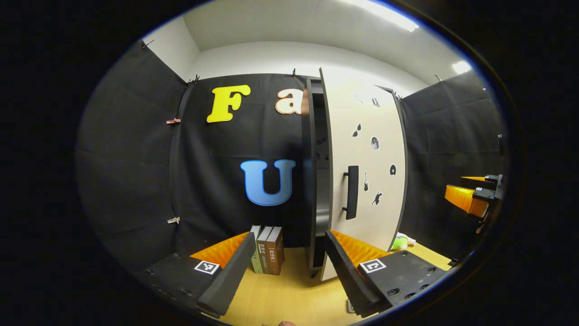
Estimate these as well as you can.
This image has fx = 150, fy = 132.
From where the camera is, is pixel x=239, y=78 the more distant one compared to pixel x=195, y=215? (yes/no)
yes

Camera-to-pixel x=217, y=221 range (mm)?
around 787 millimeters

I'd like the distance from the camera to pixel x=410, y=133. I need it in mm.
around 906 millimeters

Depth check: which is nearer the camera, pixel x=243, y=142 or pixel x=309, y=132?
pixel x=309, y=132

